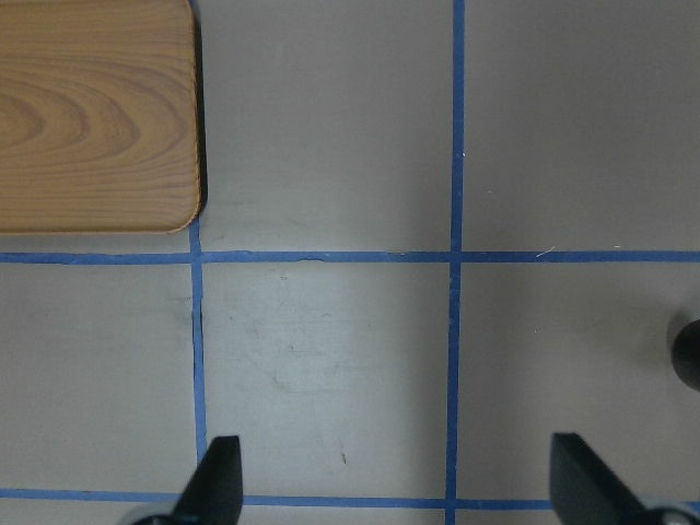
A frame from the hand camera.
the spot at (443, 416) distance from lens = 483 mm.
the spot at (6, 433) range from camera = 500 mm.
range the spot at (86, 22) to the spot at (329, 410) = 421 mm.
the spot at (86, 22) depth (from camera) = 454 mm.
lens-to-spot at (268, 433) distance = 491 mm.
